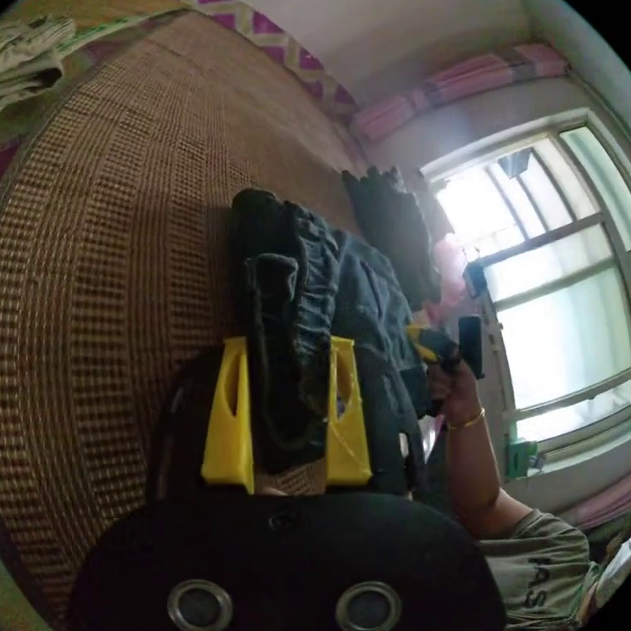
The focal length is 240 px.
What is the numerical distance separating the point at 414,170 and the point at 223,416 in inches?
66.54

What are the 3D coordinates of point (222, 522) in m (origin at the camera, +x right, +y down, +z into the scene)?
(-0.020, 0.047, 0.039)

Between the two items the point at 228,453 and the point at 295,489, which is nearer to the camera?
the point at 228,453

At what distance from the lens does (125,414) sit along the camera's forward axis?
0.291 ft

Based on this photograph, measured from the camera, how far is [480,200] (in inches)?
49.55

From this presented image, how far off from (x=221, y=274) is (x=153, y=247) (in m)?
0.056

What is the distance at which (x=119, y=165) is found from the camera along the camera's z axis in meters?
0.117

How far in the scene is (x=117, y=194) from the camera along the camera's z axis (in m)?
0.115

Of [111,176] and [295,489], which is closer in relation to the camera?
[111,176]

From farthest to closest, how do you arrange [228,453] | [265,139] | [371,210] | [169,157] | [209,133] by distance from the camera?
[371,210] → [265,139] → [209,133] → [169,157] → [228,453]

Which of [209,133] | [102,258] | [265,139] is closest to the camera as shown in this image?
[102,258]

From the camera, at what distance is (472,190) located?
1268 mm

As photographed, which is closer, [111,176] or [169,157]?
[111,176]

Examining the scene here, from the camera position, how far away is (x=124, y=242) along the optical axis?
114 mm

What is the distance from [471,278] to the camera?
1.179m

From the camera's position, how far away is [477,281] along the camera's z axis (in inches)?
46.24

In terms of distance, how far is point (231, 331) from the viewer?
0.543 ft

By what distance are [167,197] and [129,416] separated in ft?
0.507

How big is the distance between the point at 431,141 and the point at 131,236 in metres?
1.752

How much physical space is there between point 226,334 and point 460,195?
67.82 inches

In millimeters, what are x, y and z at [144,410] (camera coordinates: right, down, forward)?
(-88, 48, 98)

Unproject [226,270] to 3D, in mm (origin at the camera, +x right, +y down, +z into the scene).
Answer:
(-69, -36, 179)
